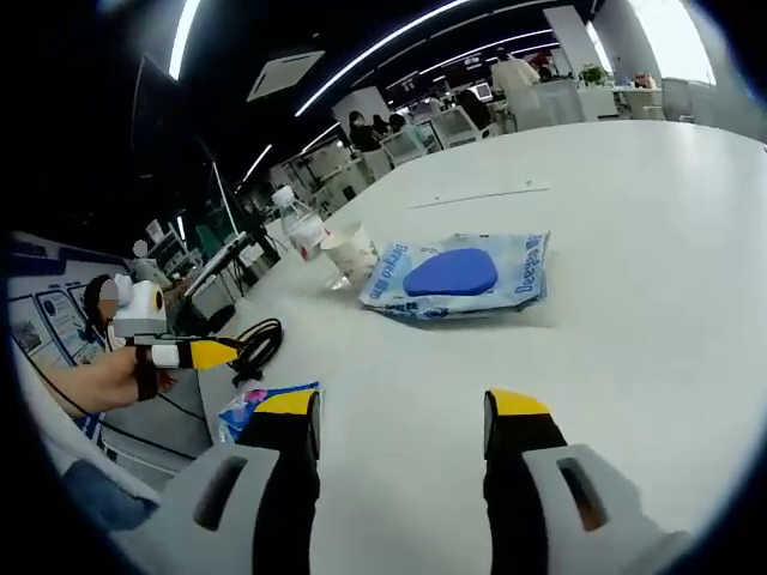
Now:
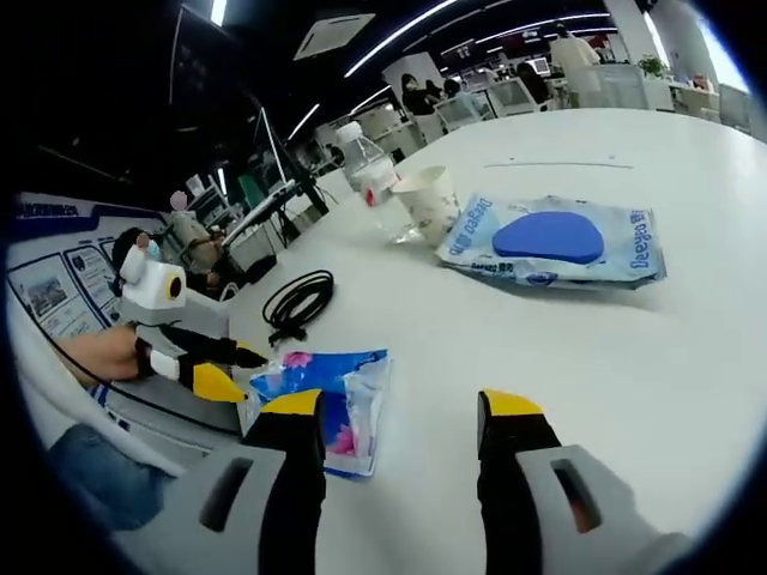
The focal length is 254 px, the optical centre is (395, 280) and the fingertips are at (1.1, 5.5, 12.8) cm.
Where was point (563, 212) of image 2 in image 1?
[466, 249]
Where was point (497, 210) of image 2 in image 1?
[412, 253]
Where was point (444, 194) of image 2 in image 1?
[361, 247]
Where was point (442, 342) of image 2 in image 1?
[364, 373]
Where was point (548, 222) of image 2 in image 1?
[450, 260]
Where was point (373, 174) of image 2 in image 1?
[305, 232]
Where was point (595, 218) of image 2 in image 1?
[493, 250]
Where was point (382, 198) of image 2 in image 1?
[314, 253]
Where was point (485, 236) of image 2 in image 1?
[399, 279]
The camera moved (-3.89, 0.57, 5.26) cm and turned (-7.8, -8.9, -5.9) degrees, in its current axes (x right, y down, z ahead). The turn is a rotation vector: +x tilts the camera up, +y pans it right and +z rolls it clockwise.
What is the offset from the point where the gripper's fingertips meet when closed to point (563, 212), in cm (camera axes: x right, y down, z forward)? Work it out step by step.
Same point in image 1: (466, 249)
Lens distortion: too large to triangulate
Estimated depth ≈ 20.6 cm
Right of the camera ≈ 16.8 cm
Down from the camera ≈ -6.8 cm
From the fingertips = (right, down, depth) − fingertips = (16.8, -6.8, 20.6) − (1.1, 5.5, 12.8) = (15.7, -12.3, 7.8) cm
Between the fingers? no
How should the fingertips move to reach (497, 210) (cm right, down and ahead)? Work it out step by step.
Same point in image 1: (412, 253)
Lens distortion: too large to triangulate
Estimated depth ≈ 26.5 cm
Right of the camera ≈ 11.6 cm
Down from the camera ≈ -8.0 cm
From the fingertips = (right, down, depth) − fingertips = (11.6, -8.0, 26.5) − (1.1, 5.5, 12.8) = (10.5, -13.5, 13.7) cm
Between the fingers? no
